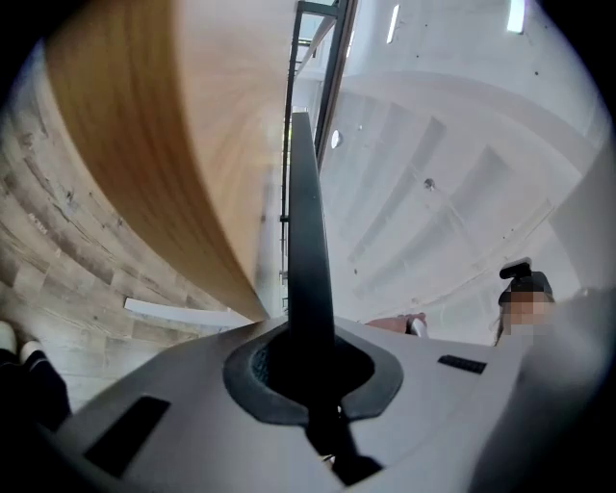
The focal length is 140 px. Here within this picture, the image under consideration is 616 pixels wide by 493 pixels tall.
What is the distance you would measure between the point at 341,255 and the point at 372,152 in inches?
161.03

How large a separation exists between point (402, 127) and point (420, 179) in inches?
63.45

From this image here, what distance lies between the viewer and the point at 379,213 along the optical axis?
13.495ft

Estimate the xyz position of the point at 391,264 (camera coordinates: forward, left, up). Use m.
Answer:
(3.671, -2.321, -0.559)

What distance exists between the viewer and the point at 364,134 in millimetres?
4292

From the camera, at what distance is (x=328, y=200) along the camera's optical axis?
730.3 centimetres

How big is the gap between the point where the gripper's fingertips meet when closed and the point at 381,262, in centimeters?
456.6

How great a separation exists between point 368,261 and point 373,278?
63.1 centimetres

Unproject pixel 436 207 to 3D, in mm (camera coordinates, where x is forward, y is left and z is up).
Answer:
(2327, -2614, 740)

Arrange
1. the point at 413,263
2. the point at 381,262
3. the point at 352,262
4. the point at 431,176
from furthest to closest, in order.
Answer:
the point at 352,262
the point at 381,262
the point at 413,263
the point at 431,176

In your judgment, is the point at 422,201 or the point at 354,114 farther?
the point at 354,114

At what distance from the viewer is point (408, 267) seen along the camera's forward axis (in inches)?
120.73

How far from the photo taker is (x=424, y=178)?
8.283 ft

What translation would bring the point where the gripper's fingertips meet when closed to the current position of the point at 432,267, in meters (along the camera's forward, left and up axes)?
(2.295, -2.544, -0.418)

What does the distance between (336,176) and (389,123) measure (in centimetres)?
341.8

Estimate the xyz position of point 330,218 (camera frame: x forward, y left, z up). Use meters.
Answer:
(7.079, -1.168, 1.289)

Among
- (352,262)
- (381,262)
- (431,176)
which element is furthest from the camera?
(352,262)

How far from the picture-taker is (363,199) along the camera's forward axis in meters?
4.837

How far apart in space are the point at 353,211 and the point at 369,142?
2.575 m

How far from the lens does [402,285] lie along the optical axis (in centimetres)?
318.9

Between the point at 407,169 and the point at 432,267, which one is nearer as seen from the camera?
the point at 432,267

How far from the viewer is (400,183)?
3.225m

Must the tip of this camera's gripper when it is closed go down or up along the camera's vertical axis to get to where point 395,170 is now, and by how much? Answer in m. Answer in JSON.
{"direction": "up", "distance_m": 2.034}

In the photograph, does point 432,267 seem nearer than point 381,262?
Yes

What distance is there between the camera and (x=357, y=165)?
494.0 centimetres

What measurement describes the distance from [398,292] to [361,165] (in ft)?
14.296
